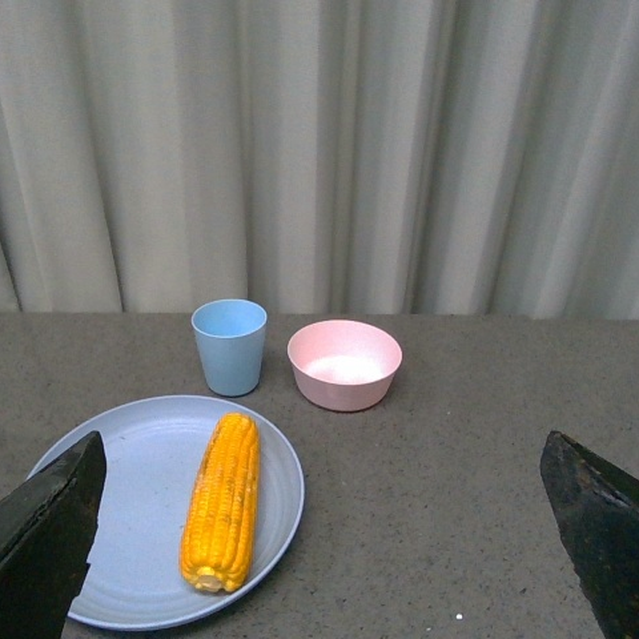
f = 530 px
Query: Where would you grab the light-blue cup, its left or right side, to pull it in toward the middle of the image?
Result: right
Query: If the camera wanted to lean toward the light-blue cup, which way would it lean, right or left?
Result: left
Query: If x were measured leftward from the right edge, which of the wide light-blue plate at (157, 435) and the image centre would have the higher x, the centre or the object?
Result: the object
